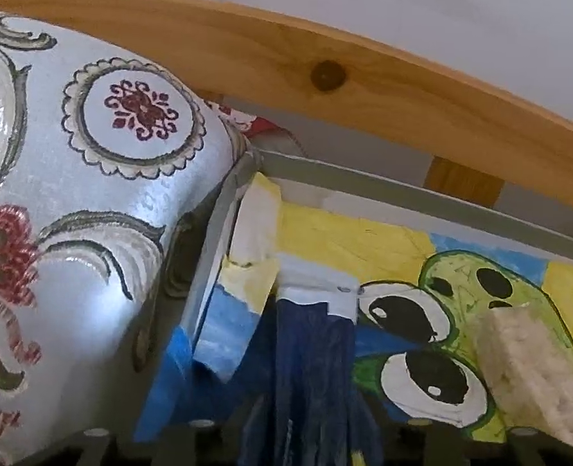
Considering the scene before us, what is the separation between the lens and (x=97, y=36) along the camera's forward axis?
254 mm

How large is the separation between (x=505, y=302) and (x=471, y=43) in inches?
7.53

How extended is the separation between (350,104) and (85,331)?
0.20 metres

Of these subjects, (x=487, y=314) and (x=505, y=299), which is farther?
(x=505, y=299)

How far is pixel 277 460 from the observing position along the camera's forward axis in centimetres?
13.6

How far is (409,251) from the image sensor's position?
26.7cm

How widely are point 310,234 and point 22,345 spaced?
16.5 cm

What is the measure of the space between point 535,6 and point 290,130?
0.22 m

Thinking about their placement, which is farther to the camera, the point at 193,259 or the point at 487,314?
the point at 487,314

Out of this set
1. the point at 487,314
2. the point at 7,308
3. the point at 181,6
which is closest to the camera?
the point at 7,308

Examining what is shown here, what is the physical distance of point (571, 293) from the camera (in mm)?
276

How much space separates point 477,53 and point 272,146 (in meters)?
0.18

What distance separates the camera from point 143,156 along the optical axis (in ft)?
0.60

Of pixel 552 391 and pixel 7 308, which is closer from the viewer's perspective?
pixel 7 308

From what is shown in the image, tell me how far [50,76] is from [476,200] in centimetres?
25.8

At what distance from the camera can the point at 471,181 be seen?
29.1cm

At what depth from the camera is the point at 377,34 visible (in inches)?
12.49

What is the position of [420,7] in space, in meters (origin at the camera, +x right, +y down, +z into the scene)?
(0.093, -0.165, 0.307)

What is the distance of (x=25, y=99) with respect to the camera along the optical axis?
0.509ft

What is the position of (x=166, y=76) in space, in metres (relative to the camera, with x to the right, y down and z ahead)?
(-0.060, -0.079, 0.225)

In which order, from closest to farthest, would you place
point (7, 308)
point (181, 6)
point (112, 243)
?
point (7, 308) < point (112, 243) < point (181, 6)

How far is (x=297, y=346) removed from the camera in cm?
18.1

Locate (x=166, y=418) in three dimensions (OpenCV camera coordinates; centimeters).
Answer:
(-3.5, 5.3, 12.8)
